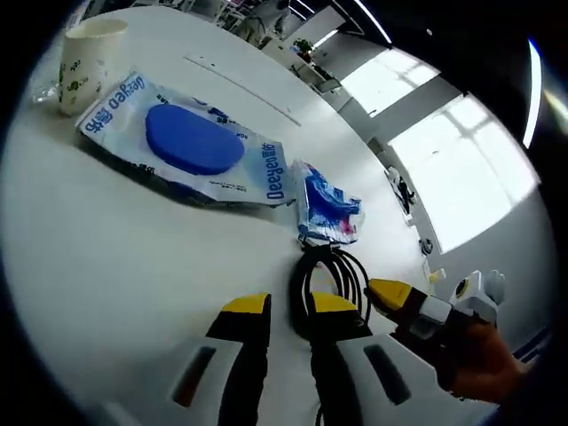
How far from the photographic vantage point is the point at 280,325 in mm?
134

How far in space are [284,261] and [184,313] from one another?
103 mm

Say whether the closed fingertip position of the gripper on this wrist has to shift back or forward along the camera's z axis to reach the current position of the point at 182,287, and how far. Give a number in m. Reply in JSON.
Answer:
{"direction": "back", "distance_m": 0.026}

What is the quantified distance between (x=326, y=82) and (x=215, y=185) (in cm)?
335.1

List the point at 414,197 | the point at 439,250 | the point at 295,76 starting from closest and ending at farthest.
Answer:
the point at 295,76 < the point at 414,197 < the point at 439,250

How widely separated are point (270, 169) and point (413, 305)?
200 millimetres

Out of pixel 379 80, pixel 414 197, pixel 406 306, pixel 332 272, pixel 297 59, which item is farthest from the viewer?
pixel 379 80

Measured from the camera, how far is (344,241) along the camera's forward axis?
266 mm

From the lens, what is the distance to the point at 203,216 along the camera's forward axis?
13.4 cm

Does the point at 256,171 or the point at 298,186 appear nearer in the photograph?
the point at 256,171

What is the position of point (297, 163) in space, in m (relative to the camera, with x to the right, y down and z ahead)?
(0.010, -0.061, 0.234)

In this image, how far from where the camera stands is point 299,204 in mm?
214

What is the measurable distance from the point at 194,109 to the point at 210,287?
0.183 metres

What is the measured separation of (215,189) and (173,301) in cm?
9.1

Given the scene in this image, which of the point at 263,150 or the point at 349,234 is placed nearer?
the point at 263,150

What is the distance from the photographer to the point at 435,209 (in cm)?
174.8

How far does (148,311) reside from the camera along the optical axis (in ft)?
0.244

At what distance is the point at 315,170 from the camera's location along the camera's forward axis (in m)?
0.252

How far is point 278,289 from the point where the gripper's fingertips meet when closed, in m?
0.032

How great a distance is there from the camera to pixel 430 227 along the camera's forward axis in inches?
67.44

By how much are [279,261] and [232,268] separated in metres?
0.049

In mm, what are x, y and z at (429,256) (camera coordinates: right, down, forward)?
(1573, 510, 1625)

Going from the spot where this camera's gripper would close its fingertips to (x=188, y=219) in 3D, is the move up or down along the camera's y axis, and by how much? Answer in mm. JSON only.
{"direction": "up", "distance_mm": 44}

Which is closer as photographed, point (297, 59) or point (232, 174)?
point (232, 174)

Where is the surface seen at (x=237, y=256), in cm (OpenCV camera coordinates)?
(-4.1, 3.5, 14.0)

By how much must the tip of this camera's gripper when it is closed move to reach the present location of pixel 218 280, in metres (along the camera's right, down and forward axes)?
(-0.047, -0.002, -0.005)

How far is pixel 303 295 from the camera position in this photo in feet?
0.515
